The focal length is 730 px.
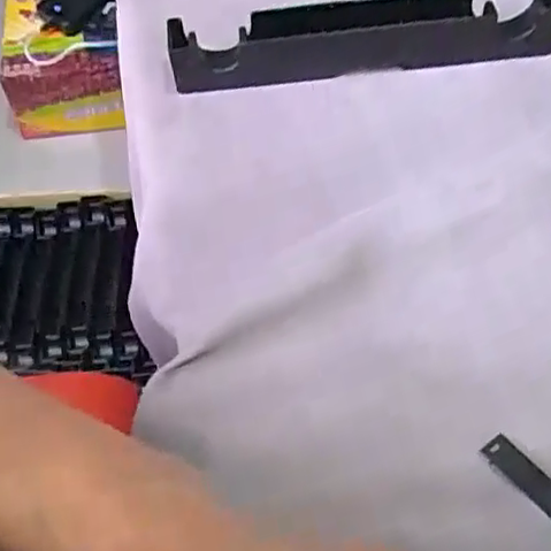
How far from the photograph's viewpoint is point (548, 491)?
0.829ft

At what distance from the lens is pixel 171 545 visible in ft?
0.621

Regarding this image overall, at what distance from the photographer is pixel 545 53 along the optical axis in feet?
1.246

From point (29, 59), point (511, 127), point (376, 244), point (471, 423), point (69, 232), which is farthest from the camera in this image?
point (29, 59)

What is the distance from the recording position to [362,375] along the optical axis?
283 mm

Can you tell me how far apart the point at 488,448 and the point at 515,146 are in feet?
0.480

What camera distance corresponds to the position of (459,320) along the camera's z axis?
0.295 m

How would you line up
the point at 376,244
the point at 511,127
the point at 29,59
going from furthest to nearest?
1. the point at 29,59
2. the point at 511,127
3. the point at 376,244

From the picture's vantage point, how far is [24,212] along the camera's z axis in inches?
30.39

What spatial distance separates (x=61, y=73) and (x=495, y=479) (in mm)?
924

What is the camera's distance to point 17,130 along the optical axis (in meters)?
1.075

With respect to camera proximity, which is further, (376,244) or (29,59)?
(29,59)

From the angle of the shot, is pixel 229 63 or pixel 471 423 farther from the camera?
pixel 229 63

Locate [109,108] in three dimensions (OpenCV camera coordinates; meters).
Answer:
(-0.242, -0.243, 1.064)

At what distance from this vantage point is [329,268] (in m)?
0.303

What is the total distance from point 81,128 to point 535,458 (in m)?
0.952

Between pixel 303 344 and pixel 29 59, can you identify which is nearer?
pixel 303 344

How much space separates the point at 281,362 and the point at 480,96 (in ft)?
0.571

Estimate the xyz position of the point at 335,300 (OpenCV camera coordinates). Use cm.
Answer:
(2.4, 1.0, 29.7)

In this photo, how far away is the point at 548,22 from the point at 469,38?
40 mm

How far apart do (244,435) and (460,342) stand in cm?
9.3

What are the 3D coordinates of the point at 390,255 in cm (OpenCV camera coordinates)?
(4.9, -0.8, 30.8)

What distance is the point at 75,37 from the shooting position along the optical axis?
3.320 ft
